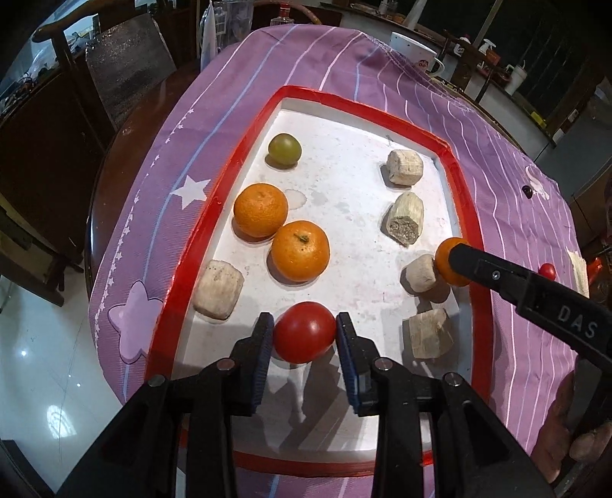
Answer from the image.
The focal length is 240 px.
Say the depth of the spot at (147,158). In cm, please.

Roughly 17.4 cm.

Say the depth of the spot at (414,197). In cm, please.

Roughly 16.5 cm.

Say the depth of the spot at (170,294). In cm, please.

Roughly 10.1 cm.

